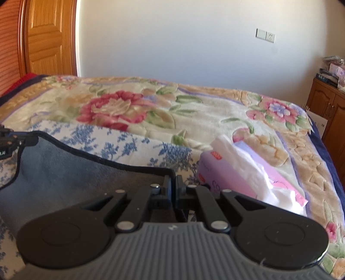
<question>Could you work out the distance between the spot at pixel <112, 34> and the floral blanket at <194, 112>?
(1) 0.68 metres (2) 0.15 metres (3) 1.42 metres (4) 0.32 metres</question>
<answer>3</answer>
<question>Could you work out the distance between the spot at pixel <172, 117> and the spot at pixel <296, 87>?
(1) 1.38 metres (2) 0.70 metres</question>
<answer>1</answer>
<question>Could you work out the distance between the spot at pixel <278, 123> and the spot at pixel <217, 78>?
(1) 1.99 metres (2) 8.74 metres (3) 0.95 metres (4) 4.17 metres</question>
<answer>3</answer>
